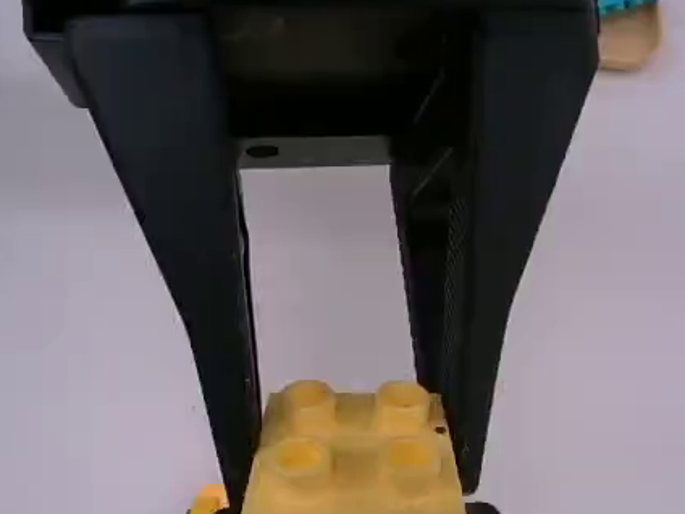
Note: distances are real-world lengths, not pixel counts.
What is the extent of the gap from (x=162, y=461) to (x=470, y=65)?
27.1cm

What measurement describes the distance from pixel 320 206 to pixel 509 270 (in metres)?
0.283

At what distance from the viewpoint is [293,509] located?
3.31 inches

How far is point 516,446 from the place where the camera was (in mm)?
324

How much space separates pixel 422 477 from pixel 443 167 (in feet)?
0.186

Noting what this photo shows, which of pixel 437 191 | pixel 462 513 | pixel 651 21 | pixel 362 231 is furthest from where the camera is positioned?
pixel 651 21

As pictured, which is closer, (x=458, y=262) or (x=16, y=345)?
(x=458, y=262)

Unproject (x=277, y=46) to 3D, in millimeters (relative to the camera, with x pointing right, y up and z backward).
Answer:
(-10, 33, -103)

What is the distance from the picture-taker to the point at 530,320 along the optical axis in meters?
0.357

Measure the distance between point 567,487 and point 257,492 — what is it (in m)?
0.277

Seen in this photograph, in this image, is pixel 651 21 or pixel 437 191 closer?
pixel 437 191

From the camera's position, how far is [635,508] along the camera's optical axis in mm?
314

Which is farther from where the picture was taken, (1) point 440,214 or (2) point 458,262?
(1) point 440,214

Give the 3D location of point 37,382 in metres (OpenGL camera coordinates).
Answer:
(-0.156, -0.064, -0.322)

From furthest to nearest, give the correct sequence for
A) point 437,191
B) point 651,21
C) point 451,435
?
point 651,21 → point 437,191 → point 451,435

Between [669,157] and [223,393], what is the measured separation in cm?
40.5

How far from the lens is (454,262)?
0.105 m

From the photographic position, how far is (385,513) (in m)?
0.085

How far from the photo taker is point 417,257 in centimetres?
13.6

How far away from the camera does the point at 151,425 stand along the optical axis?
0.315m

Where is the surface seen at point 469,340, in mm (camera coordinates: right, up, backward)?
(21, -14, -102)

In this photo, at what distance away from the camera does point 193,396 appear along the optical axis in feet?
1.062

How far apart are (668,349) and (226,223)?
33.7cm
